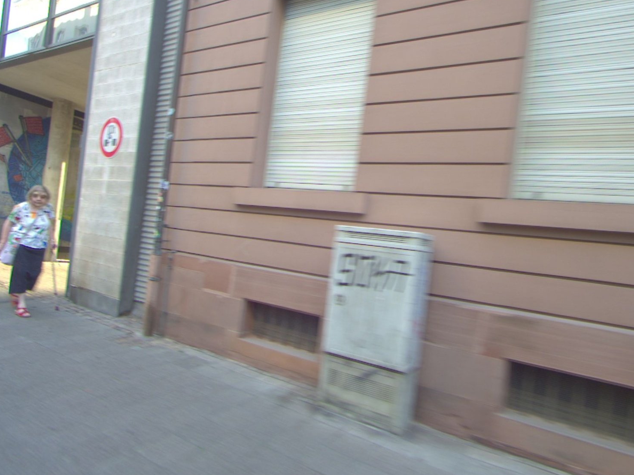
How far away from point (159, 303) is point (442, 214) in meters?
3.68

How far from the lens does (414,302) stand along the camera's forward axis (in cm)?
326

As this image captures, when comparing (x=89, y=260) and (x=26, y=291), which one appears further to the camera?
(x=89, y=260)

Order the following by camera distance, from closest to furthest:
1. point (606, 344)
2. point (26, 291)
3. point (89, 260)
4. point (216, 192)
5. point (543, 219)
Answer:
point (606, 344) < point (543, 219) < point (216, 192) < point (26, 291) < point (89, 260)

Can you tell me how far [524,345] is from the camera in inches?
120

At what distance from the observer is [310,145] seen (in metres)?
4.63

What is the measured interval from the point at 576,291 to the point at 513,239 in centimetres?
57

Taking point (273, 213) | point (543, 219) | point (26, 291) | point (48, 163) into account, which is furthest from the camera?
point (48, 163)

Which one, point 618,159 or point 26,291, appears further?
point 26,291

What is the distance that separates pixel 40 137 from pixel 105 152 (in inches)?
285

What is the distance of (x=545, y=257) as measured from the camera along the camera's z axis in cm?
308

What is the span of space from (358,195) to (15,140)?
1137cm

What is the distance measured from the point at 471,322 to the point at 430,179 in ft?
3.95

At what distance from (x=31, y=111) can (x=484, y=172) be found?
12.6 metres

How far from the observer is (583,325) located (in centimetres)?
288

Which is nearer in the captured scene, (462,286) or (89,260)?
(462,286)

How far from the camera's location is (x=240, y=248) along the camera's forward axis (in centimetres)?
480

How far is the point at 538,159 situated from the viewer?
3390mm

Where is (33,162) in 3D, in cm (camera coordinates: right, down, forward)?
(-766, -194, 1192)

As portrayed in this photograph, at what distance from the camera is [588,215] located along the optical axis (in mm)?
2908

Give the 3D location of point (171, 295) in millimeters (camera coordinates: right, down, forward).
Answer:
(-1800, 693, 5301)

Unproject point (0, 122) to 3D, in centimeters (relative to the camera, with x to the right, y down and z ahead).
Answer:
(-801, -279, 1125)

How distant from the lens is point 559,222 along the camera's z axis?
3011 mm
